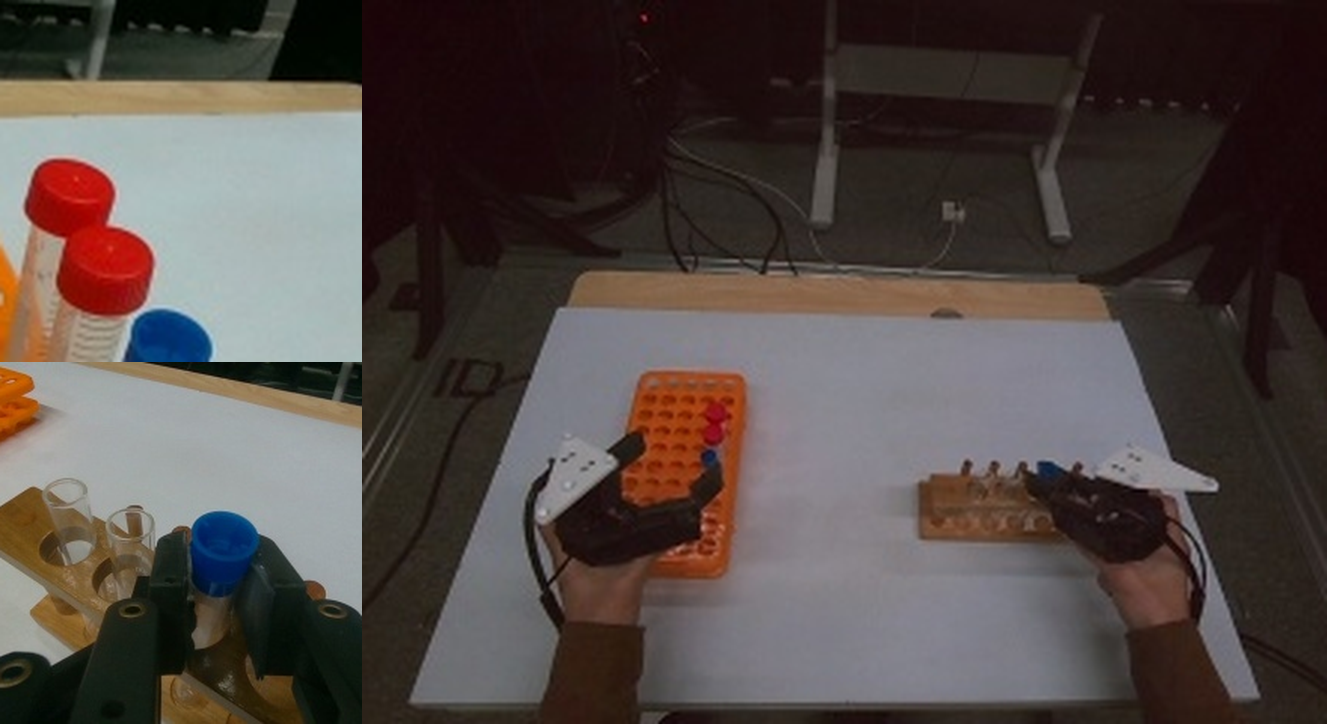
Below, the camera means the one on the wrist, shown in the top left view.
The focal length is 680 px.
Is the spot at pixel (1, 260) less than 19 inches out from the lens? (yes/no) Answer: yes
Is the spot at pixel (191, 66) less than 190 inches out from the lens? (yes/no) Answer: yes
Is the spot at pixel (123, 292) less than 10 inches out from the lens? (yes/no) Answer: yes
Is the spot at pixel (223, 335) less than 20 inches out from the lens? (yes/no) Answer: yes
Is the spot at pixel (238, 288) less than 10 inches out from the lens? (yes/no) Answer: no
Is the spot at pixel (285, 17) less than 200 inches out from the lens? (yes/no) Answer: yes
